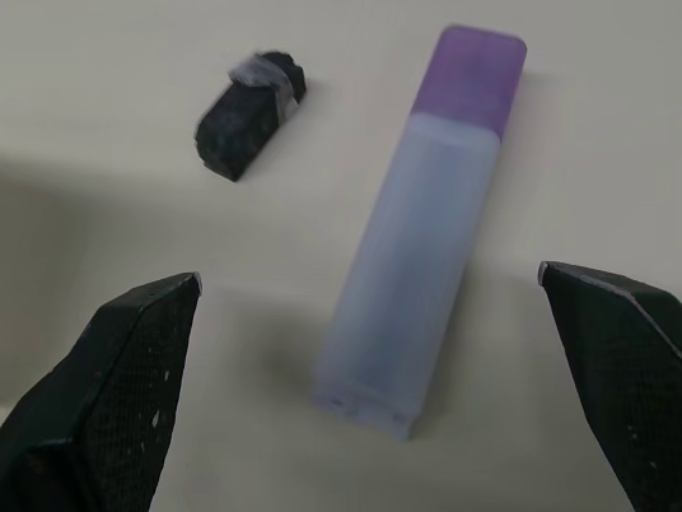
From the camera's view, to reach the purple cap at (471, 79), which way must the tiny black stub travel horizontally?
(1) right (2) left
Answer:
1
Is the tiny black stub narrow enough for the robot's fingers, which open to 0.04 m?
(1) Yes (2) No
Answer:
1
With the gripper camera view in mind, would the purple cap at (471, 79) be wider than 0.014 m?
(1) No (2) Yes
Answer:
2
